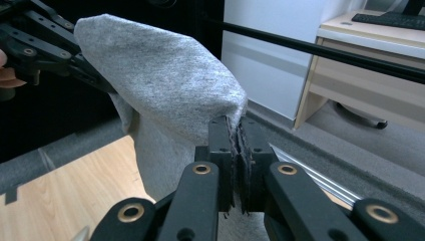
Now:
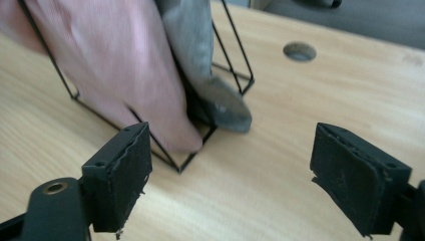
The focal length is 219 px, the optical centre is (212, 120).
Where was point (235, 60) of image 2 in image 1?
hidden
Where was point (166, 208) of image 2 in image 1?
out of view
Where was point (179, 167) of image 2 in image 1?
out of view
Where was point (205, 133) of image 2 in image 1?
out of view
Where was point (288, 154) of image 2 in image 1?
out of view
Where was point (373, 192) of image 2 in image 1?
on the gripper
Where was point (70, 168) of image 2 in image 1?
out of view
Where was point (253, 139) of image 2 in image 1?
out of view
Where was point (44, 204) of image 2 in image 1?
on the gripper
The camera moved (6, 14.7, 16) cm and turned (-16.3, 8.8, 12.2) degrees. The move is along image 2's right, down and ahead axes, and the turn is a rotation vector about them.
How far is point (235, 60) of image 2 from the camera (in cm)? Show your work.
Same point in image 1: hidden, so can't triangulate
Depth ≈ 32.5 cm
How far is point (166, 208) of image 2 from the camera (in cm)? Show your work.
Same point in image 1: out of view, so can't triangulate
Depth ≈ 20.2 cm
